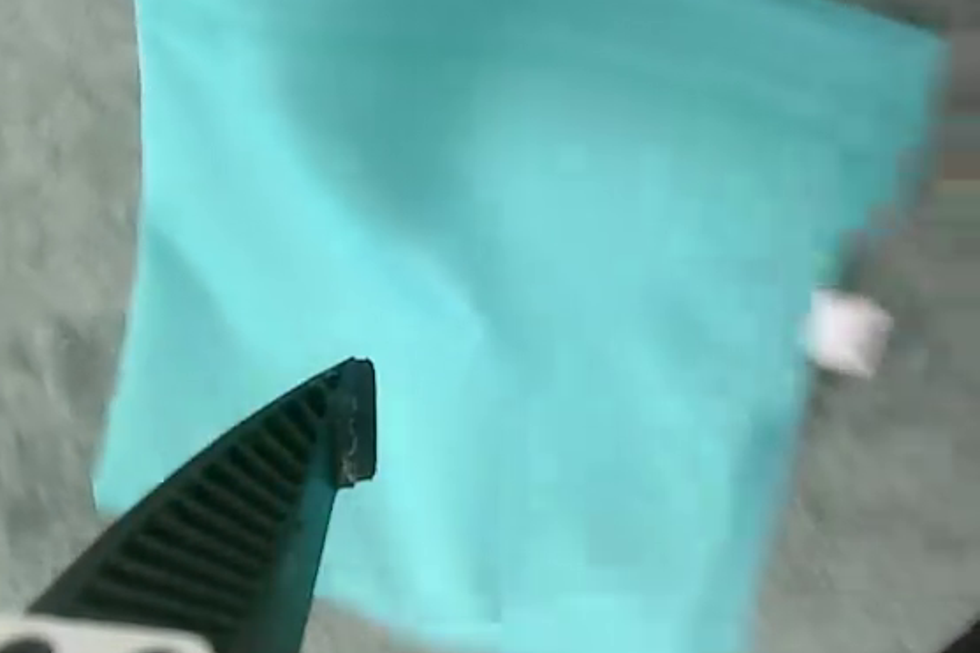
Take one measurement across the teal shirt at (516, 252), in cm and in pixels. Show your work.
Physical size ≈ 17.1 cm
Endpoints: (144, 173), (885, 331)
Size in the image = √((885 − 144)² + (331 − 173)²) = 758 px
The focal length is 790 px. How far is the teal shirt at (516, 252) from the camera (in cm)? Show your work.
Depth = focal length × physical size / size in the image = 790 × 17.1 / 758 = 17.8 cm
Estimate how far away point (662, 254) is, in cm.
17.3
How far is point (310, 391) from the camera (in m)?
0.125
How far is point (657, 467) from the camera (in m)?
0.184
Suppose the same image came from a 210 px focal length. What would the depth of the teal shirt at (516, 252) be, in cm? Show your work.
Depth = focal length × physical size / size in the image = 210 × 17.1 / 758 = 4.7 cm
